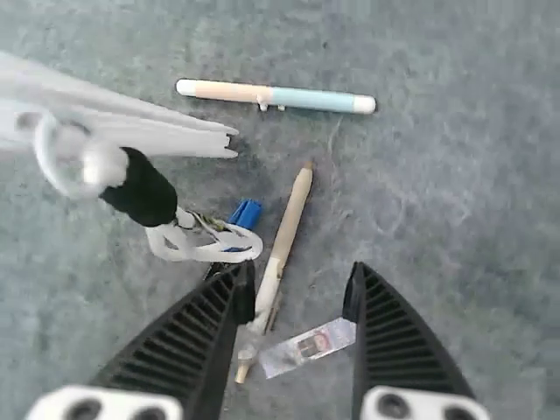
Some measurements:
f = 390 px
The small paper label seen at [302, 346] appears at a camera distance of 24.0 centimetres.
Looking through the camera, the beige pen seen at [286, 229] is about 25.3 centimetres away.
Between the point at [16, 48] and the pastel pen seen at [276, 97], the one lying at greater depth is the point at [16, 48].
